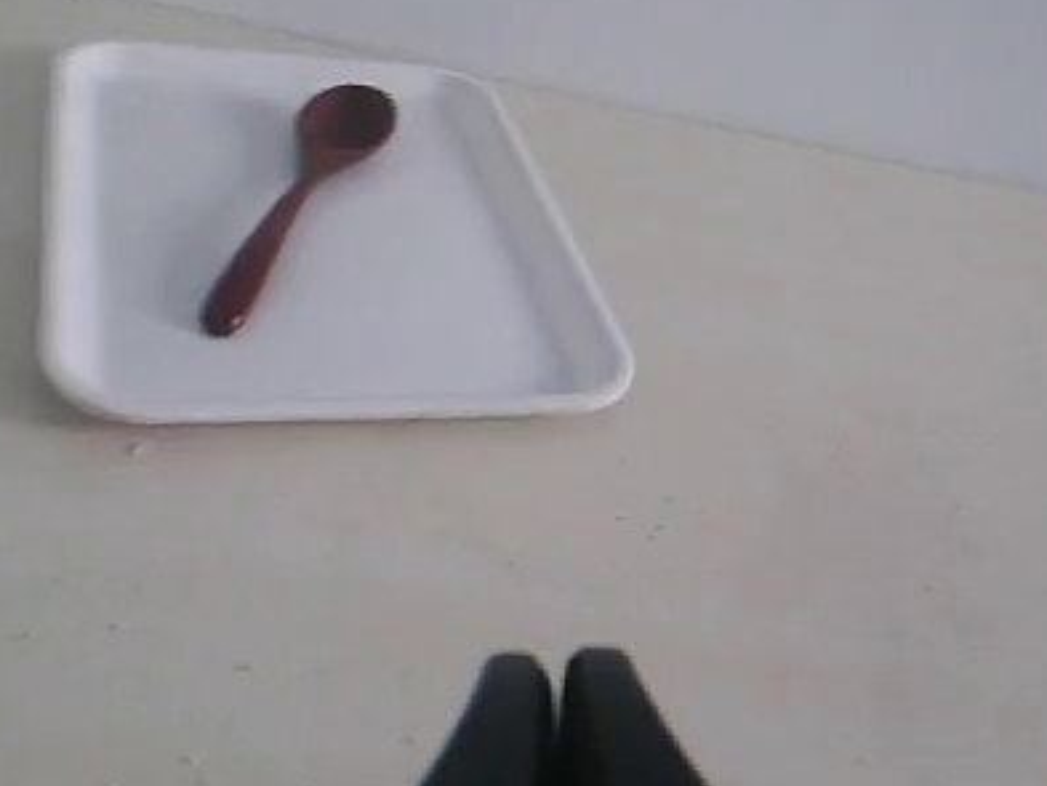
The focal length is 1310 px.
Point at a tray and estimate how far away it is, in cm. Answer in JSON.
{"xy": [440, 331], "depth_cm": 47.4}
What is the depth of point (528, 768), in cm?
9.3
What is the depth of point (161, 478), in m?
0.385
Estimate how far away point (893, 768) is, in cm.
35.4
